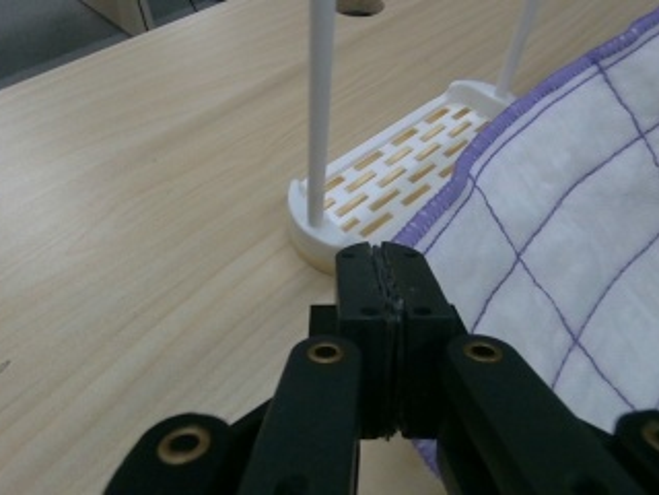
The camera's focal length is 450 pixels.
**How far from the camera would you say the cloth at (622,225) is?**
201 mm

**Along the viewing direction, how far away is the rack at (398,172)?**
253 mm

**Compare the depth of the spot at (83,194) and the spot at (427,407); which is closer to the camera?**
the spot at (427,407)

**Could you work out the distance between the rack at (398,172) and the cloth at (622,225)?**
114 mm

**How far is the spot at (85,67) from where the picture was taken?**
332 mm

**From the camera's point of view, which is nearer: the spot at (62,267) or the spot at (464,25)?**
the spot at (62,267)

